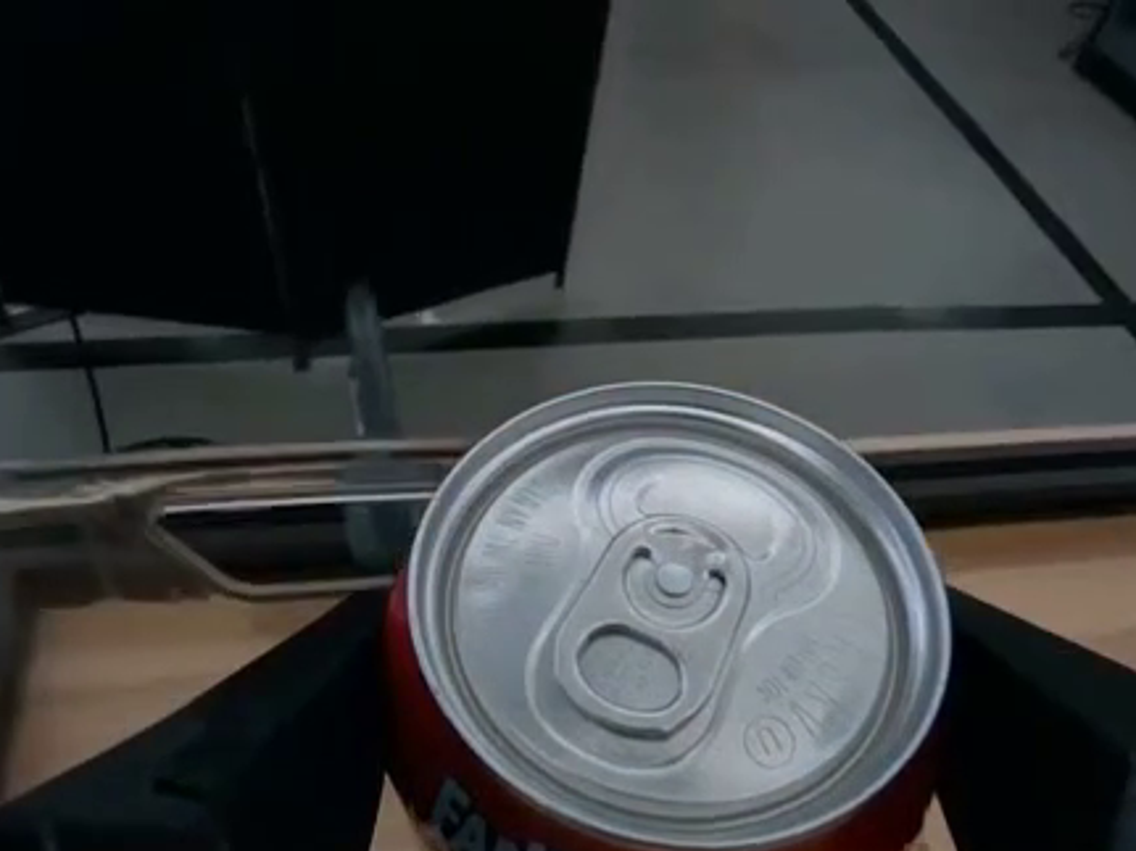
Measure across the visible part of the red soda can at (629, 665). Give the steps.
Physical size ≈ 5.6 cm
Opposite edges: (388, 665), (950, 665)
Apparent size = 950 − 388 = 562 px
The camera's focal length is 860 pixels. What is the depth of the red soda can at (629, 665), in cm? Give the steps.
Depth = focal length × physical size ÷ apparent size = 860 × 5.6 ÷ 562 = 8.6 cm
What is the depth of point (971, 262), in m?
1.893
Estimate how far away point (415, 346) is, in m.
1.574
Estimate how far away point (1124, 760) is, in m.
0.063
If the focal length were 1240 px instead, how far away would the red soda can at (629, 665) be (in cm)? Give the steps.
Depth = focal length × physical size ÷ apparent size = 1240 × 5.6 ÷ 562 = 12.4 cm
